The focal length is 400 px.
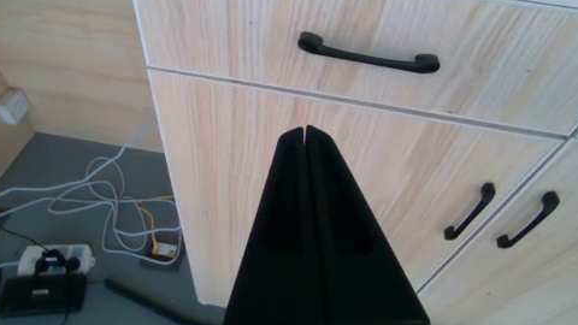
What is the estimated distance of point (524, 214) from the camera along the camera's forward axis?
496mm

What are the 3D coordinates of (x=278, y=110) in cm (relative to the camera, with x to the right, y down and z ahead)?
(-0.9, -5.4, 42.0)

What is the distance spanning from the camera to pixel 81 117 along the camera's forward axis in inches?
48.62

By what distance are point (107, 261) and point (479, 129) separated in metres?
1.020

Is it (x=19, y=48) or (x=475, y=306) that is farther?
(x=19, y=48)

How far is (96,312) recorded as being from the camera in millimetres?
1016

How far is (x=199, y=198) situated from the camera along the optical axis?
1.928ft

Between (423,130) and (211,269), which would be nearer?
(423,130)

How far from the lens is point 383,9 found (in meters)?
0.318

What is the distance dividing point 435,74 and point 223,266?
1.871 feet

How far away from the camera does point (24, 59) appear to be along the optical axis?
42.27 inches

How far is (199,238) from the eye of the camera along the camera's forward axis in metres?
0.699

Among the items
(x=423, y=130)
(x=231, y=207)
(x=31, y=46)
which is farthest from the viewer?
(x=31, y=46)

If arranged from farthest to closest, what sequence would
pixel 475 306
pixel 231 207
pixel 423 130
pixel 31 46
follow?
pixel 31 46 → pixel 475 306 → pixel 231 207 → pixel 423 130

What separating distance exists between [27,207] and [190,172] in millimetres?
897

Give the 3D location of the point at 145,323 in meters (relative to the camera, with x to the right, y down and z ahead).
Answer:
(-0.361, 0.407, 1.012)

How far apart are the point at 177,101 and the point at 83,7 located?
0.667 m

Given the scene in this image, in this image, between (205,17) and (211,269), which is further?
(211,269)

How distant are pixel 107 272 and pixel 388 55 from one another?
1.004m

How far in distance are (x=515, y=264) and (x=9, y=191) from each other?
1.311 metres

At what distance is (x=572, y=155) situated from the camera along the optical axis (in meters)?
0.408

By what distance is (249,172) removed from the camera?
0.517 meters

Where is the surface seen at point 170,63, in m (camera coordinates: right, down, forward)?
(-0.117, -0.099, 0.396)
